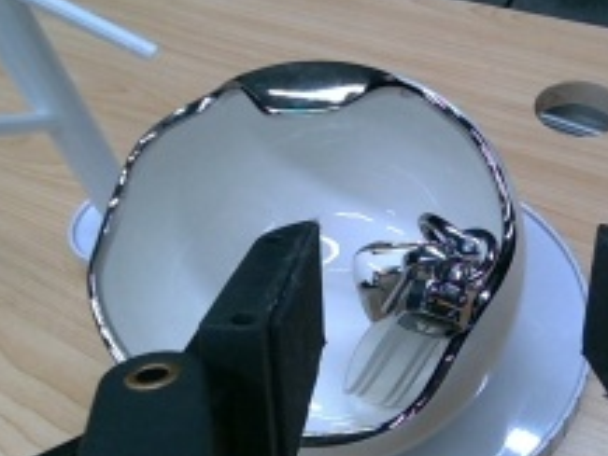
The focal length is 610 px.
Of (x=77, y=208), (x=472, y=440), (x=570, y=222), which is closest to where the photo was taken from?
(x=472, y=440)

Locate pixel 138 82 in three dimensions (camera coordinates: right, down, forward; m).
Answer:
(-0.106, -0.096, 0.430)

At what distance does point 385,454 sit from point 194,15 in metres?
0.390

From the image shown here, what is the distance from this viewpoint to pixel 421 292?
0.487 feet

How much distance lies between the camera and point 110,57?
0.458 metres

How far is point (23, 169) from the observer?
392mm

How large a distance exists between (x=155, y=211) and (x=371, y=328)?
0.092 metres

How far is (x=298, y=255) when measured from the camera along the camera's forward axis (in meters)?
0.094

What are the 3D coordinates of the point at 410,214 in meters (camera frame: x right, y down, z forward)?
(0.039, -0.005, 0.219)

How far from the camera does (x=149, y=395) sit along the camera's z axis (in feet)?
0.223

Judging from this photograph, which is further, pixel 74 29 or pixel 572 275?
pixel 74 29

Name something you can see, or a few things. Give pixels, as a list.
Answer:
- bowl (236,236)

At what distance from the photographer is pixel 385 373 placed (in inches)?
6.77

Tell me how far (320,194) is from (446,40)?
208 millimetres

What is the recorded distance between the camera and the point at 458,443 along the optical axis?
207 millimetres

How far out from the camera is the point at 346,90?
0.607 ft

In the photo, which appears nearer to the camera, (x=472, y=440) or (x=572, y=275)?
(x=472, y=440)

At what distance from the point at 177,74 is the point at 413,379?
32.0 centimetres
